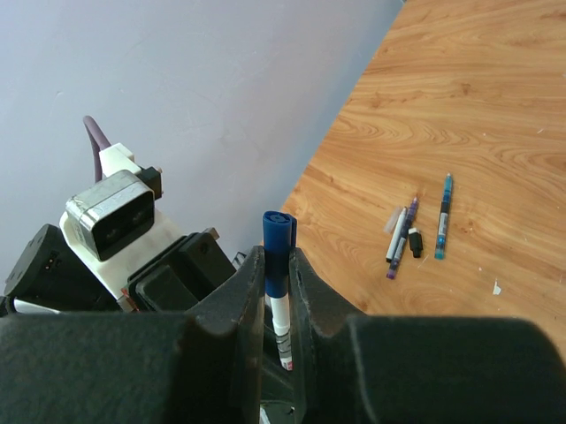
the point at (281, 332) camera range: 17cm
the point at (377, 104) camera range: 66cm
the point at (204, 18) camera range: 65cm
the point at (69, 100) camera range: 61cm
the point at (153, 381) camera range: 3cm
